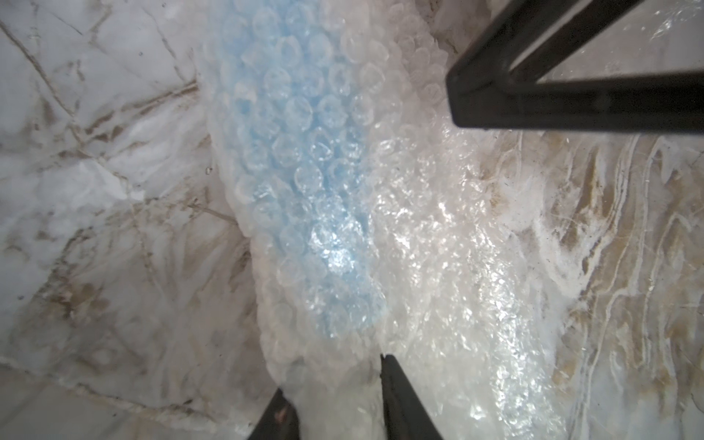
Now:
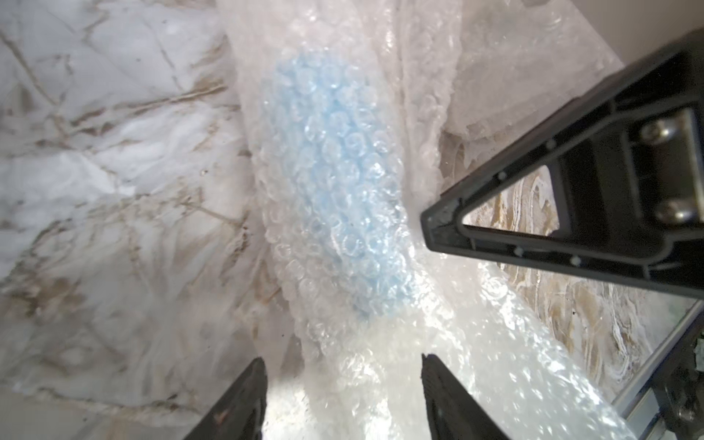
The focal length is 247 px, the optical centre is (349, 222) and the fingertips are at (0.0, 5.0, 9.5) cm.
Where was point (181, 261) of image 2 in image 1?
[191, 267]
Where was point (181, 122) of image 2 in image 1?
[184, 117]
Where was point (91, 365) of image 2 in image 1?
[116, 366]
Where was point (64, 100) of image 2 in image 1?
[79, 108]
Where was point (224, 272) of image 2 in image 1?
[233, 278]
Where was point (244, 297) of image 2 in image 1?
[254, 305]
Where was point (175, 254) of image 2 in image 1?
[184, 259]
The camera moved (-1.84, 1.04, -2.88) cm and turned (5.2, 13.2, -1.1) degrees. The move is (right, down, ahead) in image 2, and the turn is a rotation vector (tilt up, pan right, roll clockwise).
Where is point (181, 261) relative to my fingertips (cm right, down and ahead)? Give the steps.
Same point in image 1: (191, 267)
Lens distortion: small
With the camera's turn undone = (191, 267) rotated by (-5.2, -13.2, 1.1) degrees = (88, 299)
Disparity in x = 88 - 181 = -93 px
Pixels from centre = 88 - 349 = -261 px
Depth = (focal length × move right - pixels from centre × move ahead) / disparity = (247 × (-1.84) - (-261) × (-2.88)) / (-93) = (-454.48 - 751.68) / (-93) = -1206.16 / (-93) = 13.0 cm
Right of the camera ≈ -8.8 cm
Down from the camera ≈ 1.9 cm
Offset = (right, down, depth) - fingertips = (-8.8, 1.9, 13.0) - (0.0, 5.0, 9.5) = (-8.8, -3.1, 3.5) cm
Between the fingers? no
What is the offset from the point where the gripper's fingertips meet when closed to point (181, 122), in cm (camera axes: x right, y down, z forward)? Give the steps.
Same point in image 1: (184, 117)
Lens distortion: small
With the camera's turn undone = (184, 117) rotated by (-5.2, -13.2, 1.1) degrees = (97, 120)
Disparity in x = 97 - 181 = -84 px
Pixels from centre = 97 - 349 = -252 px
Depth = (focal length × move right - pixels from centre × move ahead) / disparity = (247 × (-1.84) - (-252) × (-2.88)) / (-84) = (-454.48 - 725.76) / (-84) = -1180.24 / (-84) = 14.1 cm
Right of the camera ≈ -9.7 cm
Down from the camera ≈ -5.4 cm
Offset = (right, down, depth) - fingertips = (-9.7, -5.4, 14.1) - (0.0, 5.0, 9.5) = (-9.7, -10.4, 4.6) cm
Between the fingers? no
